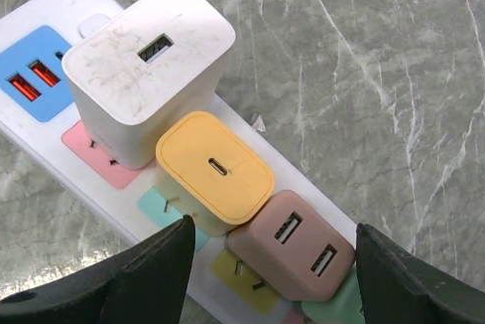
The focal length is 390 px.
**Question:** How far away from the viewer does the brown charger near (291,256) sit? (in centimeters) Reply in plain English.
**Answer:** The brown charger near (291,256) is at a depth of 13.9 cm.

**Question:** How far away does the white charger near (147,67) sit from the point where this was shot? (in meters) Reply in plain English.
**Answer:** Measured from the camera, the white charger near (147,67) is 0.125 m away.

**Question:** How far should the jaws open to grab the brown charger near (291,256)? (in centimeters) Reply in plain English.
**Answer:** The brown charger near (291,256) is roughly 4.0 cm across.

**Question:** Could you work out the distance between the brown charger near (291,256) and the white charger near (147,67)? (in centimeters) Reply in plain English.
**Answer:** Measured point to point, the brown charger near (291,256) and the white charger near (147,67) are 8.0 cm apart.

